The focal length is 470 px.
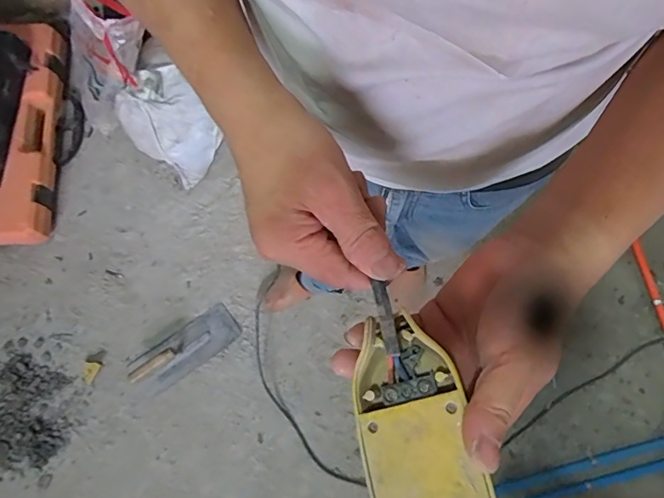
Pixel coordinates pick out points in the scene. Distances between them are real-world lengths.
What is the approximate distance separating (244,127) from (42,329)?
1.237m

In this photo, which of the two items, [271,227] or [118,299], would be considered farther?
[118,299]

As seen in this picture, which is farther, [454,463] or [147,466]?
[147,466]

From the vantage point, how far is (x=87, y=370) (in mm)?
1230

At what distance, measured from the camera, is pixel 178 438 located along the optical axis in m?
1.193

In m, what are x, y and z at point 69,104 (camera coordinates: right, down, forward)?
(-0.733, -0.408, 1.409)

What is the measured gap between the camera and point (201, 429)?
1.196 metres

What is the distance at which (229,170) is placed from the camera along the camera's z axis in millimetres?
1369

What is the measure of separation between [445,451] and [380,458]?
34mm

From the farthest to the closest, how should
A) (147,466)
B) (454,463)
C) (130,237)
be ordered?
(130,237)
(147,466)
(454,463)

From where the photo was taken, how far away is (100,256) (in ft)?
4.288

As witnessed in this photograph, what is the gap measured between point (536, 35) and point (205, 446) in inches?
47.14

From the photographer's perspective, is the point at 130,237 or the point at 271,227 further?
the point at 130,237

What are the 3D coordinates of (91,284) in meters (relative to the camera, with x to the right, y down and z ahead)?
(-0.618, 0.091, 1.292)

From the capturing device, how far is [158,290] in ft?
4.227

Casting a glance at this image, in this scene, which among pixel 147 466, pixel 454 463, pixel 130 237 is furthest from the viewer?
pixel 130 237

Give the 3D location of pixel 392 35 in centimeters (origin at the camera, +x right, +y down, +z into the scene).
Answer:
(3.4, -11.9, 26.1)

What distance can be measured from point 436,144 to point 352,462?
1021 millimetres

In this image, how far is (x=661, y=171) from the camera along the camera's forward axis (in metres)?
0.245

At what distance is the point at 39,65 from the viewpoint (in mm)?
1333

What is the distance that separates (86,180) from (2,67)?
313 mm

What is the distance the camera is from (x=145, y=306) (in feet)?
4.188

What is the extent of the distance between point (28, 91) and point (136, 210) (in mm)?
397
